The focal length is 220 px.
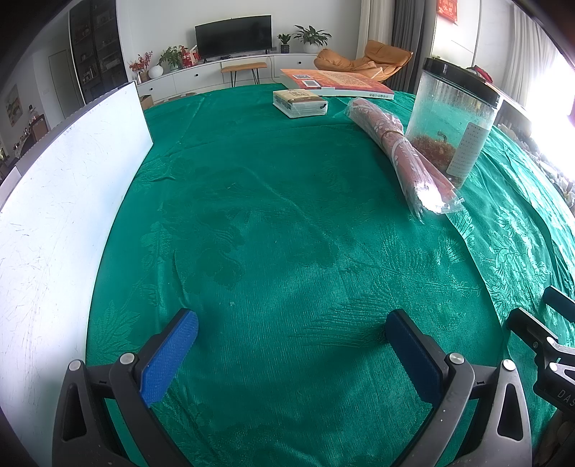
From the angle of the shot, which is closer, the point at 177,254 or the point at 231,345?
the point at 231,345

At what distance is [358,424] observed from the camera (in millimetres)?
78

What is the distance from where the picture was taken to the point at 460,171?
16.0 cm

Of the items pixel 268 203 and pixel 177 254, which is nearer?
pixel 177 254

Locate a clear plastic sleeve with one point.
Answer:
(399, 151)

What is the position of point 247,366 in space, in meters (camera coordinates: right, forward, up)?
(-0.021, 0.096, -0.059)

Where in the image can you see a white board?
[60,200]

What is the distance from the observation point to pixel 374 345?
0.338 ft

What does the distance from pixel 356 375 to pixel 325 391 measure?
0.018m

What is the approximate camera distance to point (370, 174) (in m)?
0.185

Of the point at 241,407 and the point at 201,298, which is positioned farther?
the point at 201,298

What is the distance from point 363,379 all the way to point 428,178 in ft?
0.490

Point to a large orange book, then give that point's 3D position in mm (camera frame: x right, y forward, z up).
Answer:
[334, 83], at (80, 323, 304)

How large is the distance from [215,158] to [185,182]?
41mm

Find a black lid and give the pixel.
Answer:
[464, 80]

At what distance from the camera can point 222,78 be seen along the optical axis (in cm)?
192.6

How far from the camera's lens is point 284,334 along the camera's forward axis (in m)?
0.107

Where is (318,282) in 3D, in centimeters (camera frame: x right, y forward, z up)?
(1.6, 12.4, -2.0)

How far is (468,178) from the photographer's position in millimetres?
199

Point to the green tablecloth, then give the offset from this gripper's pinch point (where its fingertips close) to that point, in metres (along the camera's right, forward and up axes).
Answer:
(280,223), offset (-0.007, 0.019, 0.051)

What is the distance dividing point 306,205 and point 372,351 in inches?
4.27

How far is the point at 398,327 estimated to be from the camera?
3.60 inches

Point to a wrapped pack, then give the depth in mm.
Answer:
[300, 102], 246 mm
